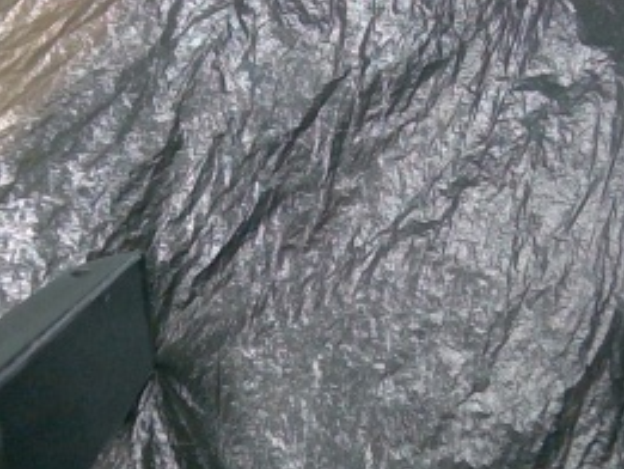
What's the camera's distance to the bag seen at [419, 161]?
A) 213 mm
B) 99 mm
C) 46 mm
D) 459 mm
B
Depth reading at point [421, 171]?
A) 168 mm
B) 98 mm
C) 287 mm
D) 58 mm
B
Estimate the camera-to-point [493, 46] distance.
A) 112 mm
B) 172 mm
A
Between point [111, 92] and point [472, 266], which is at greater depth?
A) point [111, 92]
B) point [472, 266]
A
